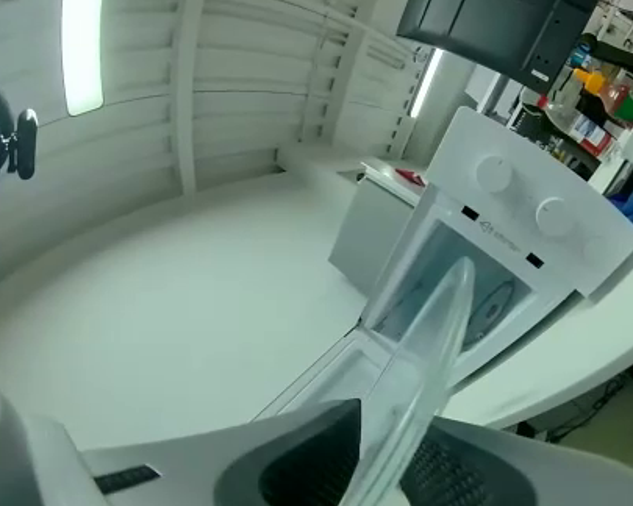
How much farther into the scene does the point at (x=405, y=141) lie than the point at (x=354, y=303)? roughly 221.9 centimetres
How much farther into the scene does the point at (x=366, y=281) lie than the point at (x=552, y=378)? roughly 102.8 centimetres
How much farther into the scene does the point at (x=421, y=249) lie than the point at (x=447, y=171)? roughly 9.1 centimetres
